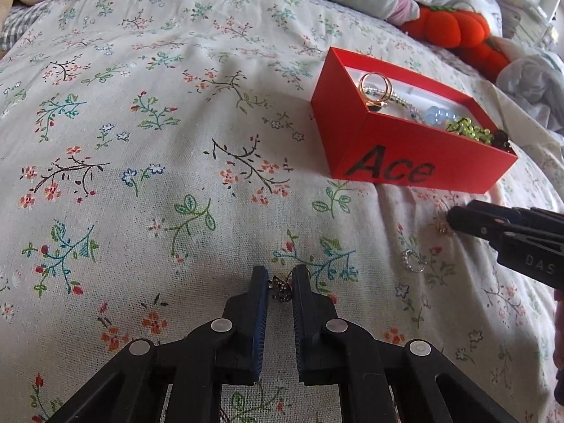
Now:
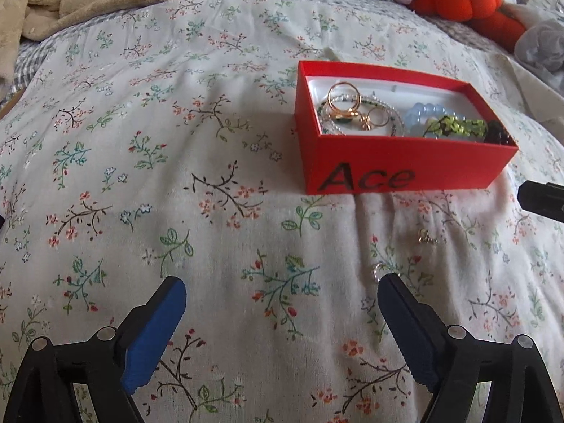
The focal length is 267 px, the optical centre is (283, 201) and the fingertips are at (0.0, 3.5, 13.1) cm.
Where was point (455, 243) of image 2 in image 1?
[464, 238]
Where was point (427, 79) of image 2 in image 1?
[439, 87]
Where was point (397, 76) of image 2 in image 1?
[414, 80]
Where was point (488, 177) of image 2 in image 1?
[489, 182]
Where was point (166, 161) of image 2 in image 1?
[178, 124]
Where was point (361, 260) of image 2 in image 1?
[390, 247]
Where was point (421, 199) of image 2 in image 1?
[435, 196]
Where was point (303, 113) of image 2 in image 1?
[334, 95]
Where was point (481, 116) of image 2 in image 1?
[483, 127]
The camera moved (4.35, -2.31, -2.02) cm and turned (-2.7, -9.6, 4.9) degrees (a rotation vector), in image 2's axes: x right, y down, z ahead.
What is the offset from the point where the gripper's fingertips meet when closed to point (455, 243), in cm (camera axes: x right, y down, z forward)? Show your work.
Same point in image 1: (464, 238)
Lens distortion: too large to triangulate
Depth ≈ 16.2 cm
Right of the camera ≈ 12.4 cm
Down from the camera ≈ 3.0 cm
From the fingertips = (right, down, depth) - fingertips = (12.4, 3.0, 16.2) - (0.0, 3.5, 13.1) = (12.4, -0.5, 3.1) cm
Would the fingertips close on that exact spot? no
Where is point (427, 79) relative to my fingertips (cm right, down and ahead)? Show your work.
Same point in image 1: (439, 87)
Lens distortion: too large to triangulate
Depth ≈ 20.1 cm
Right of the camera ≈ 13.3 cm
Down from the camera ≈ -11.2 cm
From the fingertips = (right, down, depth) - fingertips = (13.3, -11.2, 20.1) - (0.0, 3.5, 13.1) = (13.3, -14.7, 7.0) cm
Would the fingertips close on that exact spot? no
